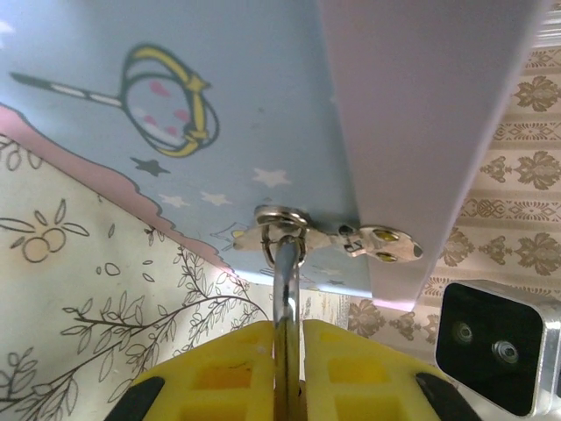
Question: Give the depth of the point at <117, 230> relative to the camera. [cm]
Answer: 8.5

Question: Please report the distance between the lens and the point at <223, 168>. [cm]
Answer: 5.9

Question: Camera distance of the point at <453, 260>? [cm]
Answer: 57.9

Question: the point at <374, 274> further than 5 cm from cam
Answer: Yes.

